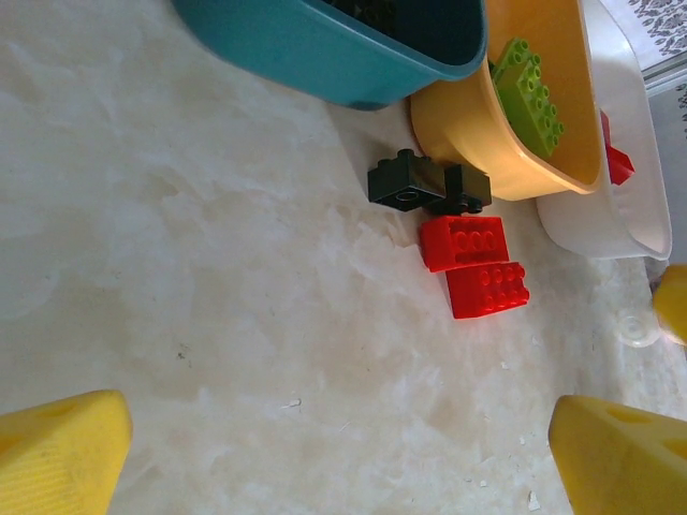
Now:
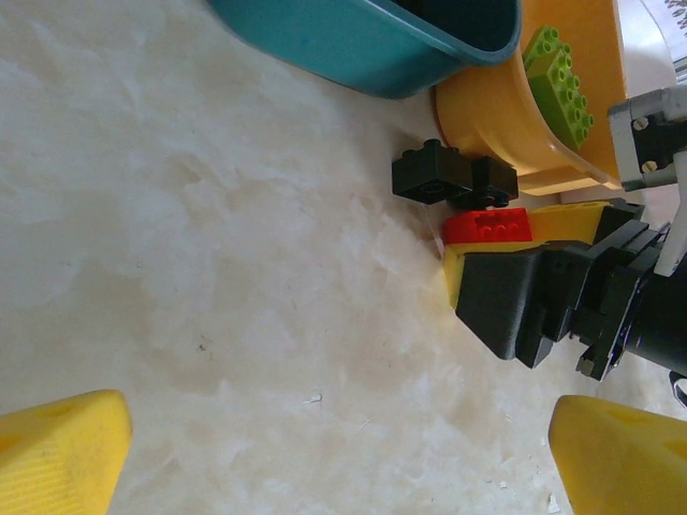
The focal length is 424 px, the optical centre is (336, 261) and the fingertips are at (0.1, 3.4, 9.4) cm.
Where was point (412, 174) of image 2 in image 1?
[387, 183]
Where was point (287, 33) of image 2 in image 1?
[262, 51]
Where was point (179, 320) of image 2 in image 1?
[158, 329]
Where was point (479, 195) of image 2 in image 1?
[453, 202]
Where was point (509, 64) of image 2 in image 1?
[477, 77]
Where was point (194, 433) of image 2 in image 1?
[174, 439]
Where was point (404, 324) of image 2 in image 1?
[381, 329]
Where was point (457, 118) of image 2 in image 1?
[431, 128]
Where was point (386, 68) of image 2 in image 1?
[359, 82]
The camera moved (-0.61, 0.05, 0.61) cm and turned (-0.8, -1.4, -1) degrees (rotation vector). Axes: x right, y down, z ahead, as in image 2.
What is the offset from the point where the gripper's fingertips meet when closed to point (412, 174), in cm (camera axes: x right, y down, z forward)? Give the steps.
In image 1: (387, 183)
Lens distortion: small
Corrected for the turn = (387, 183) rotated by (0.8, 1.4, 1) degrees = (399, 178)
Disparity in x = 399 - 412 = -13 px
Pixels from centre = 399 - 336 = 63 px
Depth = (focal length * move right - pixels from centre * move ahead) / disparity = (424 * (-0.61) - 63 * 0.61) / (-13) = (-258.64 - 38.43) / (-13) = -297.07 / (-13) = 22.9 cm
Right of the camera = (x - centre x) * depth / focal length = (412 - 336) * 22.9 / 424 = 4.1 cm
Down from the camera = (y - centre y) * depth / focal length = (174 - 261) * 22.9 / 424 = -4.7 cm
Offset = (right, down, depth) - fingertips = (4.1, -4.7, 22.9) - (0.1, 3.4, 9.4) = (4.0, -8.1, 13.5) cm
Is that point where the fingertips would close? no
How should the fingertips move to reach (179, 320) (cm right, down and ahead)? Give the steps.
In image 1: (158, 329)
Lens distortion: small
Corrected for the turn = (158, 329) rotated by (0.8, 1.4, 1) degrees = (169, 319)
Disparity in x = 169 - 179 = -10 px
Pixels from centre = 169 - 336 = -167 px
Depth = (focal length * move right - pixels from centre * move ahead) / disparity = (424 * (-0.61) - (-167) * 0.61) / (-10) = (-258.64 - (-101.87)) / (-10) = -156.77 / (-10) = 15.7 cm
Right of the camera = (x - centre x) * depth / focal length = (179 - 336) * 15.7 / 424 = -5.8 cm
Down from the camera = (y - centre y) * depth / focal length = (320 - 261) * 15.7 / 424 = 2.2 cm
Offset = (right, down, depth) - fingertips = (-5.8, 2.2, 15.7) - (0.1, 3.4, 9.4) = (-5.9, -1.2, 6.3) cm
Is that point where the fingertips would close? no
